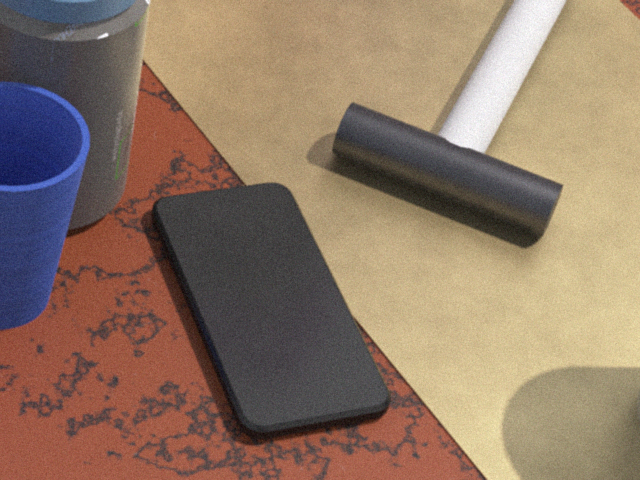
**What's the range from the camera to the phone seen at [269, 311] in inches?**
~34.5 inches

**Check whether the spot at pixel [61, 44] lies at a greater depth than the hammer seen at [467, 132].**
no

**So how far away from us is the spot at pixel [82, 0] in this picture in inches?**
~31.8 inches

